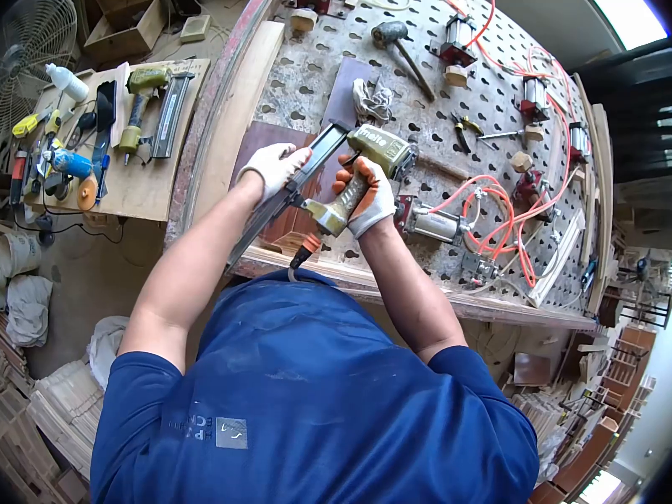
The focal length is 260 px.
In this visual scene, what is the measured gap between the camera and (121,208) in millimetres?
515

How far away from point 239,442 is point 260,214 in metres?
0.352

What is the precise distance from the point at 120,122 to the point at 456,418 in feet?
2.979

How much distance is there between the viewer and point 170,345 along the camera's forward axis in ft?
0.773

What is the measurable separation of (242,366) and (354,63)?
789 mm

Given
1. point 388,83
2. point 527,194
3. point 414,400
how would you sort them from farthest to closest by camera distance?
point 527,194
point 388,83
point 414,400

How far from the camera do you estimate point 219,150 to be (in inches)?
23.25

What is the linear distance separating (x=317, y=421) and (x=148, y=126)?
77.1cm

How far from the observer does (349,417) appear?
0.181m

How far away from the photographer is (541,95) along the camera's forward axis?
69.4cm

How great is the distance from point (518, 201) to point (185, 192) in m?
1.157

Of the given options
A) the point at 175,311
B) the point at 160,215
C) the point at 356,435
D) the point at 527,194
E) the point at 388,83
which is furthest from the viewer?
the point at 527,194

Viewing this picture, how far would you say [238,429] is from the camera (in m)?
0.144

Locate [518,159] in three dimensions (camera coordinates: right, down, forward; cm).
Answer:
(66.9, -33.0, 73.2)

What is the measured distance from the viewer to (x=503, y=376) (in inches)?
68.27

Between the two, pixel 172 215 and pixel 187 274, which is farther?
pixel 172 215

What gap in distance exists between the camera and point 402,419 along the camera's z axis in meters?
0.170

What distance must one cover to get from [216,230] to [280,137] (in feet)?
1.389

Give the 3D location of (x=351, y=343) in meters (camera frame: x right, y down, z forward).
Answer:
(0.018, 0.102, 0.279)

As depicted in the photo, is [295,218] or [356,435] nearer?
[356,435]

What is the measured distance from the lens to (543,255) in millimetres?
931

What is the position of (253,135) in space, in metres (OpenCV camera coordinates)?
(-0.221, -0.315, 0.624)

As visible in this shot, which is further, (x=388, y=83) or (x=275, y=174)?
(x=388, y=83)
